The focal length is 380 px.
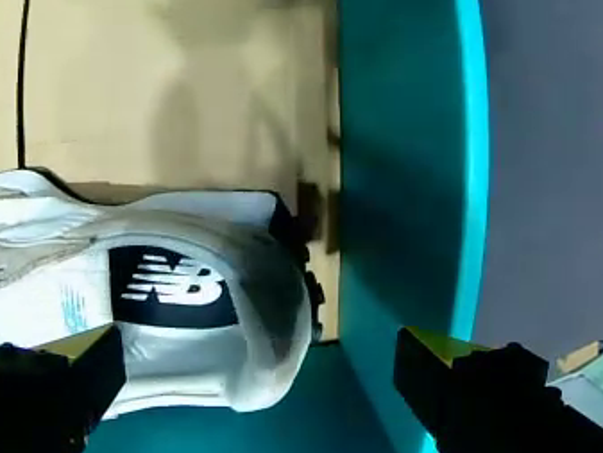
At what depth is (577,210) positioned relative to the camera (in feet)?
0.927

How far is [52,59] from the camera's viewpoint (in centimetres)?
18.6

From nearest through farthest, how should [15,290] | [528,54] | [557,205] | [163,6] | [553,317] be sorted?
[15,290], [163,6], [528,54], [557,205], [553,317]

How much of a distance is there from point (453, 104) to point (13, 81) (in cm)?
25.4

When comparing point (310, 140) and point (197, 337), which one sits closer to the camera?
point (197, 337)

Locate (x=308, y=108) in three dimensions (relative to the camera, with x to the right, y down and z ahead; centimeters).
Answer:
(0.5, -7.1, 22.0)

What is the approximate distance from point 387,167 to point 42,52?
0.223 m

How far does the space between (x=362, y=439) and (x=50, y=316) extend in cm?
15.4

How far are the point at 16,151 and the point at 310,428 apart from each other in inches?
9.56

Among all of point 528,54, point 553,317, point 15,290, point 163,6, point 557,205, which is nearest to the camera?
point 15,290

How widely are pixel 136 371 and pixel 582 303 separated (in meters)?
0.399

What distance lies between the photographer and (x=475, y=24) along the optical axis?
0.093 m

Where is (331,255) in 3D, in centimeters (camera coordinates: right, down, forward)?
(1.9, 1.8, 24.2)

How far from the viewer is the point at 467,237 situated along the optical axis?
10.6cm

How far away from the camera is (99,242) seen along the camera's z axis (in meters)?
0.132

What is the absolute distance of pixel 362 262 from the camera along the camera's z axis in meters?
0.201

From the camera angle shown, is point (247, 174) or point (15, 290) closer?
point (15, 290)

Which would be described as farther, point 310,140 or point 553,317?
point 553,317

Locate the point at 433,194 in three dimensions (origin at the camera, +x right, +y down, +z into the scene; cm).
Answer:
(4.5, -1.0, 12.3)

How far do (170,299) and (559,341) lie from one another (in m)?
0.365

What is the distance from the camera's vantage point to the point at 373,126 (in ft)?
0.571

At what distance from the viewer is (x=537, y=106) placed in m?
0.255

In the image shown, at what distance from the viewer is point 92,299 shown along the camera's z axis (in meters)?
0.135
